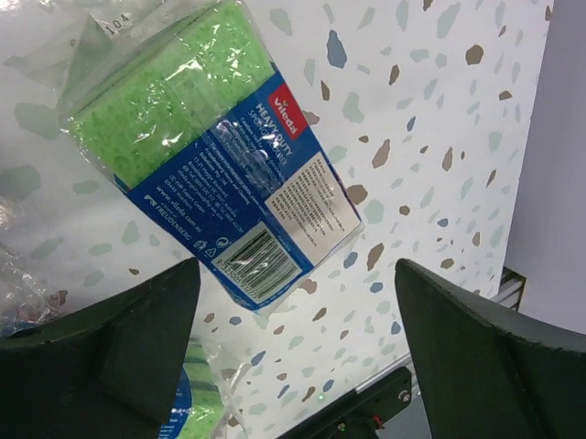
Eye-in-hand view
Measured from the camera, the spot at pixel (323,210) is 17 centimetres away.
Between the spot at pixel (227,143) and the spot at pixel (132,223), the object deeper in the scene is the spot at pixel (132,223).
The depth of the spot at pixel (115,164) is 12 centimetres.
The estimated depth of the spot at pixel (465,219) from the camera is 35 centimetres.
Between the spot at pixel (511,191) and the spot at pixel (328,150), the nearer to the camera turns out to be the spot at pixel (328,150).
